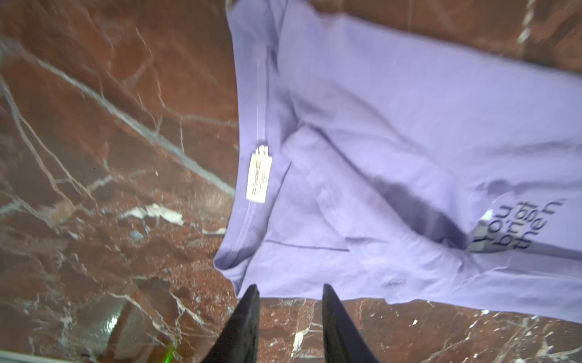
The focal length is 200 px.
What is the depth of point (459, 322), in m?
0.246
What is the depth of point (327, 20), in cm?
12.8
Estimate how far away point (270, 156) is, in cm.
16.3
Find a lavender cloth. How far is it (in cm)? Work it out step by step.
Pixel: (415, 132)
Endpoints: (395, 303), (416, 35)
Size in pixels = √((416 − 395)² + (303 − 35)²) = 269 px
True size ≈ 20.4 cm
Distance from the camera = focal length × true size ÷ size in pixels = 200 × 20.4 ÷ 269 = 15.2 cm
